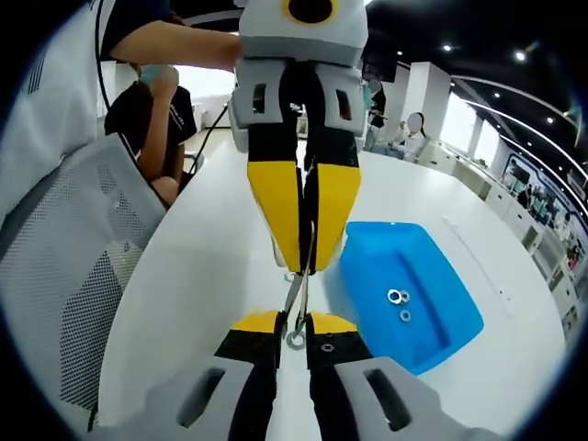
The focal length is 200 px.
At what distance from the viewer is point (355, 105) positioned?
0.092 m

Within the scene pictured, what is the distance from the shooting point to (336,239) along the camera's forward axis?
79 mm

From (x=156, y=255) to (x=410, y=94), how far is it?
4.962 metres

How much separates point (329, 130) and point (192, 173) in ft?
3.125

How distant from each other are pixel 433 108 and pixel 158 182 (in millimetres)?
4699

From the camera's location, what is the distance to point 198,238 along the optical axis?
0.231 meters

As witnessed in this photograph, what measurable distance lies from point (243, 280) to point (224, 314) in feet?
0.146

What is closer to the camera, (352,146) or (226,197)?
(352,146)

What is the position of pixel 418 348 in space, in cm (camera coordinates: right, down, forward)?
(12.8, 12.9, 14.2)

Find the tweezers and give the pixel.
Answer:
[291, 298]

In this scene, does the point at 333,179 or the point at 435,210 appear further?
the point at 435,210

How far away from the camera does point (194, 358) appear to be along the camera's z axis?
118 millimetres

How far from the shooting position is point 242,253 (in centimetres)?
22.3

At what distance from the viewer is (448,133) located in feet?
10.453

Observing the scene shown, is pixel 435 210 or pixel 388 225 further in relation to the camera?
pixel 435 210

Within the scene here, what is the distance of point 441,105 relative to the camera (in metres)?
2.706

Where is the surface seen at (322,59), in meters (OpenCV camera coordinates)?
(0.018, -0.107, 0.091)

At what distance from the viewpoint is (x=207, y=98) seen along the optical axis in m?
3.278
